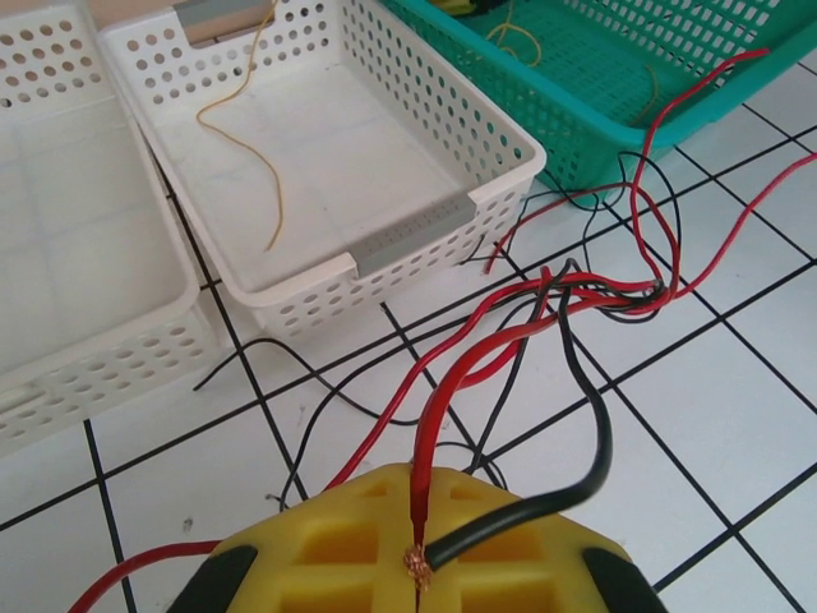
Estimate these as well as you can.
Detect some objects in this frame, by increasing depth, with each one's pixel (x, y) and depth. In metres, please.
1. white plastic basket: [100, 290]; 0.355 m
2. white plastic basket: [392, 166]; 0.419 m
3. green plastic basket: [586, 78]; 0.483 m

